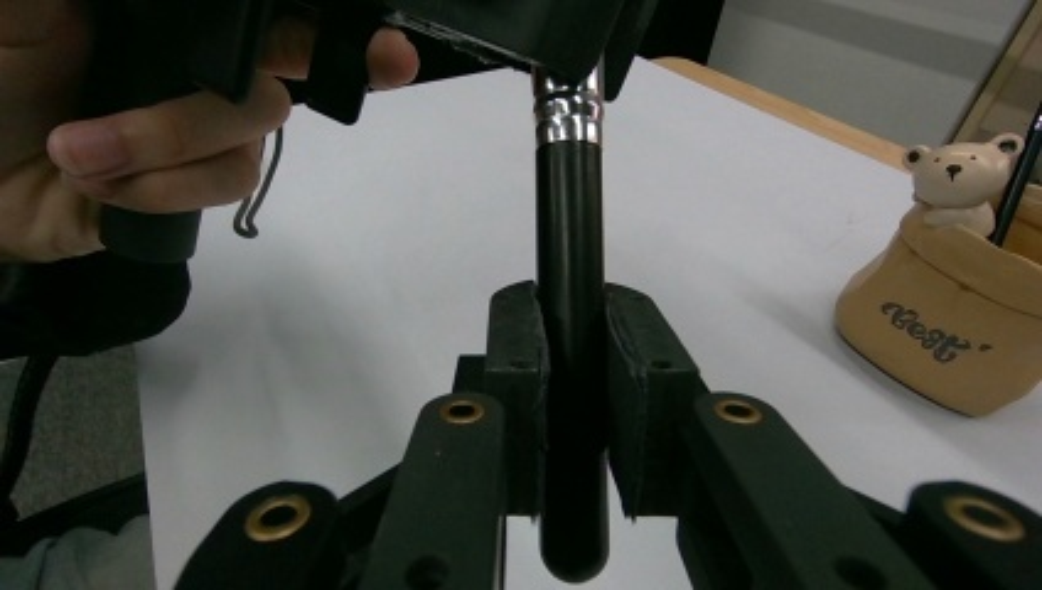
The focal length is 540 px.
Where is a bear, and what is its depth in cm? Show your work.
Location: (959, 170)
Edges: (963, 144), (975, 232)
Span in pixels = √((975 − 963)² + (232 − 144)²) = 89 px
Actual span ≈ 3.3 cm
Depth = focal length × actual span / span in pixels = 540 × 3.3 / 89 = 20.0 cm
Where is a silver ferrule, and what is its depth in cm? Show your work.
Location: (568, 104)
Edges: (534, 105), (603, 105)
Span in pixels = 603 − 534 = 69 px
Actual span ≈ 1.1 cm
Depth = focal length × actual span / span in pixels = 540 × 1.1 / 69 = 8.6 cm
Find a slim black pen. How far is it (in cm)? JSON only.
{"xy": [1008, 222], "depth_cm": 22.3}
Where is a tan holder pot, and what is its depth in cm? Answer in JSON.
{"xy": [940, 308], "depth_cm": 21.3}
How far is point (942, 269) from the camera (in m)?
0.209
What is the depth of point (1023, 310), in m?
0.193
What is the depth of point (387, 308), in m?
0.274
